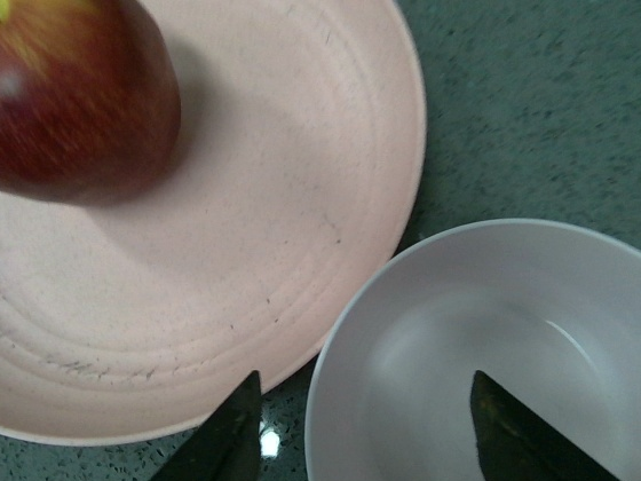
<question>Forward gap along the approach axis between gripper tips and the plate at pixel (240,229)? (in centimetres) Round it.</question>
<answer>9 centimetres</answer>
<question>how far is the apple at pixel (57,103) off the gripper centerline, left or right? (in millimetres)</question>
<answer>Left by 80 millimetres</answer>
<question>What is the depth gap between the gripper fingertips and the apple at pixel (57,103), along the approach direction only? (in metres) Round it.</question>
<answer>0.05 metres</answer>
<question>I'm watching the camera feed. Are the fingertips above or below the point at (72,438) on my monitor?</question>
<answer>Above</answer>
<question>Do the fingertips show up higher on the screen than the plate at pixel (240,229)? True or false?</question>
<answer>False</answer>
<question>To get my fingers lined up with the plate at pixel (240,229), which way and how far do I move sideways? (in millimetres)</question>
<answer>Left by 40 millimetres</answer>
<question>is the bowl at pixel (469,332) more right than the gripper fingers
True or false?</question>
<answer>True</answer>
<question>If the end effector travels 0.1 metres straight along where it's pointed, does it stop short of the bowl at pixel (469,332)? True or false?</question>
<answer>False</answer>
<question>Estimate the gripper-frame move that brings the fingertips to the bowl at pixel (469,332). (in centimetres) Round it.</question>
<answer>Right by 5 centimetres / down by 3 centimetres / forward by 6 centimetres</answer>
